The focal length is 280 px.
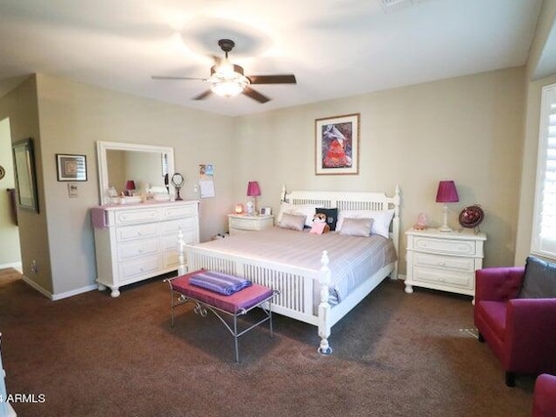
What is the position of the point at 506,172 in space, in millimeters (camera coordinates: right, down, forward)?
(2676, -423, 3247)

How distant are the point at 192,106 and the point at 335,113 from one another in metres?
2.40

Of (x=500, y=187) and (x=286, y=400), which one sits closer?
(x=286, y=400)

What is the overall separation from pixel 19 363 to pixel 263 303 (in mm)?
2014

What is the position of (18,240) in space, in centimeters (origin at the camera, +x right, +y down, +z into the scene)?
(-452, 56, 510)

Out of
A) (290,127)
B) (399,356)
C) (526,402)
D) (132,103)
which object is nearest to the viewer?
(526,402)

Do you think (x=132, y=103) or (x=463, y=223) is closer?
(x=463, y=223)

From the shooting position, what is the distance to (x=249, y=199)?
561 cm

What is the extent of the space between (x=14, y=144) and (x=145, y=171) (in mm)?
1659

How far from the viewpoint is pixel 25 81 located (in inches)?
142

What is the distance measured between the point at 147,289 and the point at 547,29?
471 cm

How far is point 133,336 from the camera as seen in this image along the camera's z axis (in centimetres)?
271

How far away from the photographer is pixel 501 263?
3.32 meters

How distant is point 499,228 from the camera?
3316 mm

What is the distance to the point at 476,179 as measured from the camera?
342 centimetres

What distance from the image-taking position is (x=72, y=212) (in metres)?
3.71

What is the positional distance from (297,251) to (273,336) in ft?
2.86

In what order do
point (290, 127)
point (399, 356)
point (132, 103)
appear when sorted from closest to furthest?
point (399, 356)
point (132, 103)
point (290, 127)

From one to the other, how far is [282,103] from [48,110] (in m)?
3.11

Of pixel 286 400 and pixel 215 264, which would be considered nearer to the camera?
pixel 286 400

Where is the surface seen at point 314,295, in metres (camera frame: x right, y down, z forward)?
(0.32, 0.75, 2.44)

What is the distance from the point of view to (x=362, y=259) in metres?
2.96

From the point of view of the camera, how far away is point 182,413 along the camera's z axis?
181 centimetres
